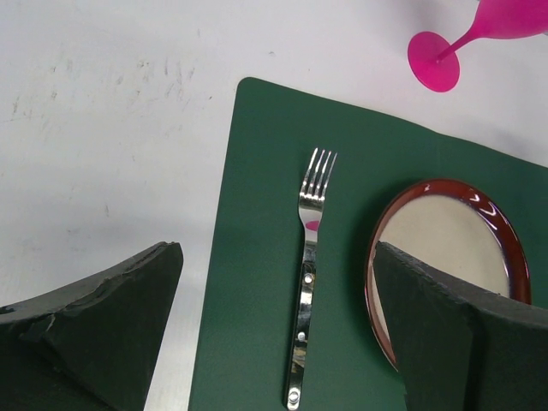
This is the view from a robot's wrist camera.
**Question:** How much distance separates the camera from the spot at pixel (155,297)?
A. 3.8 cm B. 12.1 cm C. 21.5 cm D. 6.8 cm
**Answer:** B

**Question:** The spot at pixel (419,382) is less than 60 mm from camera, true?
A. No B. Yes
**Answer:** A

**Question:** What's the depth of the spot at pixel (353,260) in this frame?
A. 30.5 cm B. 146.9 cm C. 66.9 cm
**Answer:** A

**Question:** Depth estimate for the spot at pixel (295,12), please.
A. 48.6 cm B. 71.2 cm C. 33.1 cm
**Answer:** C

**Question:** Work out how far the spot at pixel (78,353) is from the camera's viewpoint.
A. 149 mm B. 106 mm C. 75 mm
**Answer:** C

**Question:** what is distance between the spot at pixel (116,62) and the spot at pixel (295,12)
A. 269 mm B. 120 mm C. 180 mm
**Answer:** C

